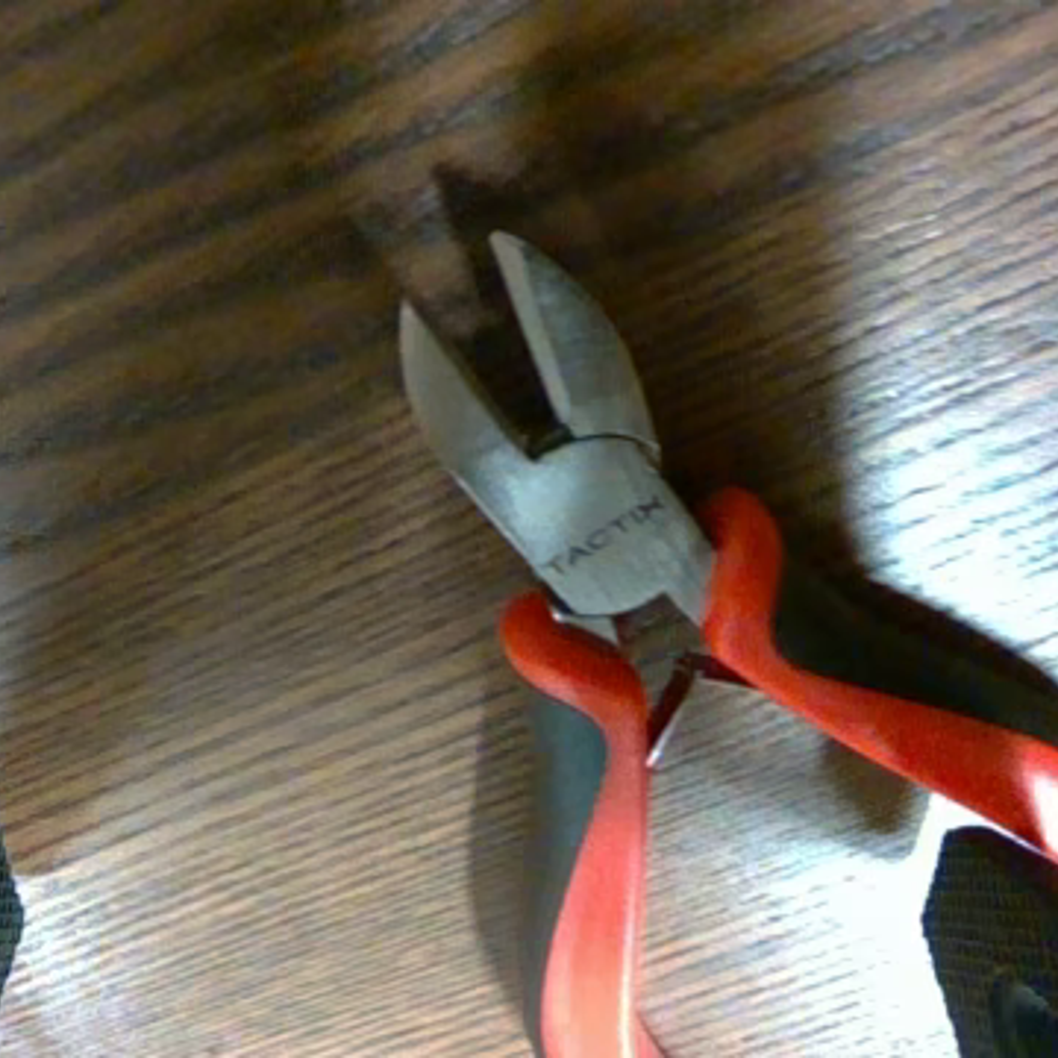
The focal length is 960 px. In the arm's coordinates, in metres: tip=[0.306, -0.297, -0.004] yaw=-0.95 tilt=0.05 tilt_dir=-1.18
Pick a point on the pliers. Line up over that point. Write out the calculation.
Pliers: at (941, 718)
Spot straight below the gripper: (463, 838)
Error right in the picture ≈ 0.043 m
Error up in the picture ≈ 0.020 m
Picture right, in the arm's axes = (cos(yaw), sin(yaw)) = (cos(-0.95), sin(-0.95)) = (0.582, -0.813)
Picture up, in the arm's axes = (-sin(yaw), cos(yaw)) = (0.813, 0.582)
Move = error right × picture right + error up × picture up = 0.043 × (0.582, -0.813) + 0.020 × (0.813, 0.582) = (0.041, -0.023) m
Target = tip + move = (0.306, -0.297) + (0.041, -0.023) = (0.347, -0.320) m
Distance to move = √(0.041² + (-0.023)²) = 0.047 m
Lined up before the move (within 0.02 m)? 0.047 ≥ 0.02, so no
